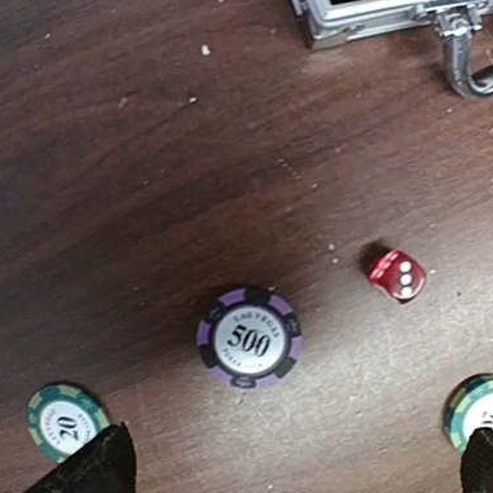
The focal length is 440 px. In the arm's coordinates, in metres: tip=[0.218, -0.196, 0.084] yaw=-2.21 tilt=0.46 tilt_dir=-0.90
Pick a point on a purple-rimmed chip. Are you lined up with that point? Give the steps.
Purple-rimmed chip: pixel (250, 342)
Spot straight below the gripper: (275, 370)
Error right in the image ≈ -0.010 m
Error up in the image ≈ 0.011 m
Image right, in the arm's axes = (cos(yaw), sin(yaw)) = (cos(-2.21), sin(-2.21)) = (-0.597, -0.803)
Image up, in the arm's axes = (-sin(yaw), cos(yaw)) = (0.803, -0.597)
Move = error right · image right + error up · image up = -0.010 · (-0.597, -0.803) + 0.011 · (0.803, -0.597) = (0.015, 0.001) m
Goal = tip + move = (0.218, -0.196) + (0.015, 0.001) = (0.233, -0.195) m
Length of the move = √(0.015² + 0.001²) = 0.015 m
Lined up (within 0.02 m)? 0.015 < 0.02, so yes
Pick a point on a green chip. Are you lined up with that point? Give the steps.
Green chip: pixel (66, 418)
Spot straight below the gripper: (275, 370)
Error right in the image ≈ -0.090 m
Error up in the image ≈ -0.027 m
Image right, in the arm's axes = (cos(yaw), sin(yaw)) = (cos(-2.21), sin(-2.21)) = (-0.597, -0.803)
Image up, in the arm's axes = (-sin(yaw), cos(yaw)) = (0.803, -0.597)
Move = error right · image right + error up · image up = -0.090 · (-0.597, -0.803) + (-0.027) · (0.803, -0.597) = (0.032, 0.088) m
Goal = tip + move = (0.218, -0.196) + (0.032, 0.088) = (0.250, -0.108) m
Length of the move = √(0.032² + 0.088²) = 0.094 m
Lined up (within 0.02 m)? 0.094 ≥ 0.02, so no
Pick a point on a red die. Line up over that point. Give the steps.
Red die: pixel (396, 273)
Spot straight below the gripper: (275, 370)
Error right in the image ≈ 0.044 m
Error up in the image ≈ 0.038 m
Image right, in the arm's axes = (cos(yaw), sin(yaw)) = (cos(-2.21), sin(-2.21)) = (-0.597, -0.803)
Image up, in the arm's axes = (-sin(yaw), cos(yaw)) = (0.803, -0.597)
Move = error right · image right + error up · image up = 0.044 · (-0.597, -0.803) + 0.038 · (0.803, -0.597) = (0.004, -0.058) m
Goal = tip + move = (0.218, -0.196) + (0.004, -0.058) = (0.222, -0.254) m
Length of the move = √(0.004² + (-0.058)²) = 0.058 m
Lined up to begin with (within 0.02 m)? 0.058 ≥ 0.02, so no
